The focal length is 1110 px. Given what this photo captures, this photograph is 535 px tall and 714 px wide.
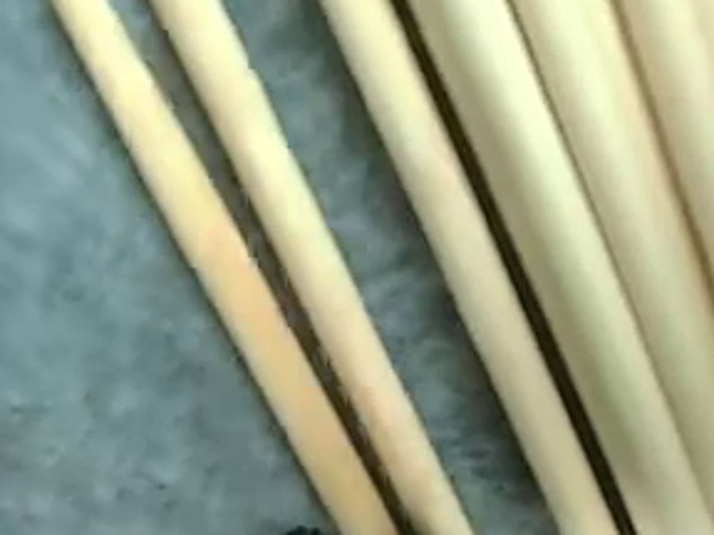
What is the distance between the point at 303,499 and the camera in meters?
0.12

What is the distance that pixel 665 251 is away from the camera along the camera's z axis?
104 millimetres

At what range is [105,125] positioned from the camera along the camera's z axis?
0.11m

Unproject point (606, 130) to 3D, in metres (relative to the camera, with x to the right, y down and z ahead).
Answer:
(0.022, -0.012, 0.100)

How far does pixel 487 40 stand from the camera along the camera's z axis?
98 millimetres

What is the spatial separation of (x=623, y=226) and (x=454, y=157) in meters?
0.02

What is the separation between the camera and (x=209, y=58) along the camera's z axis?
0.10 metres

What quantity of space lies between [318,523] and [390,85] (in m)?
0.05

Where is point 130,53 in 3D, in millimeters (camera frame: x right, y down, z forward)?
(-20, -19, 100)

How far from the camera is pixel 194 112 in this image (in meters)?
0.10

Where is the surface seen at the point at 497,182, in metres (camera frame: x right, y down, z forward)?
(0.013, -0.008, 0.103)

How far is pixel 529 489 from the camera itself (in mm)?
118

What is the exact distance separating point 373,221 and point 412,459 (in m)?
0.02

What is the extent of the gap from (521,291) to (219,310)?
2.9 cm

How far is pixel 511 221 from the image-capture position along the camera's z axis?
0.10 m

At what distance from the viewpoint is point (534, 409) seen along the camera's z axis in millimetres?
110

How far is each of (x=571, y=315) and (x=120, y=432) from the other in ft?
0.16

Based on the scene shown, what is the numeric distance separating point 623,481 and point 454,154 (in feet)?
0.12
